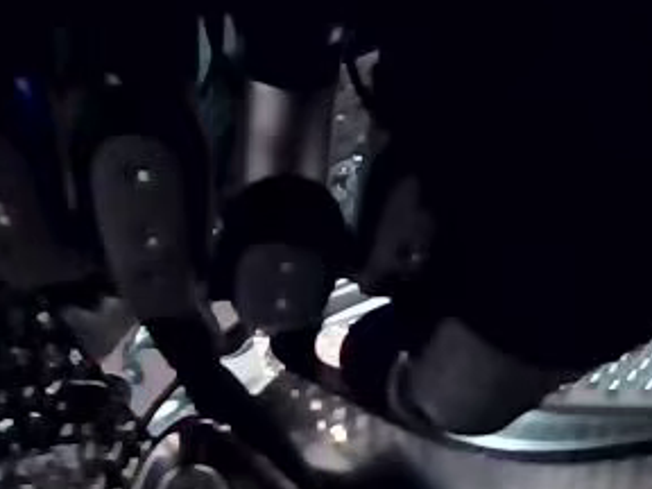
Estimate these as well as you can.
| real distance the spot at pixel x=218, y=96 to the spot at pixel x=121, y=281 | 30 millimeters |
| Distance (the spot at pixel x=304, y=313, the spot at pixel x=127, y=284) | 26 millimeters |
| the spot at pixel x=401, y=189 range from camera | 83 millimeters |
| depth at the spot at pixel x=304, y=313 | 101 millimeters |
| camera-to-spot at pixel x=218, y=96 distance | 83 millimeters |
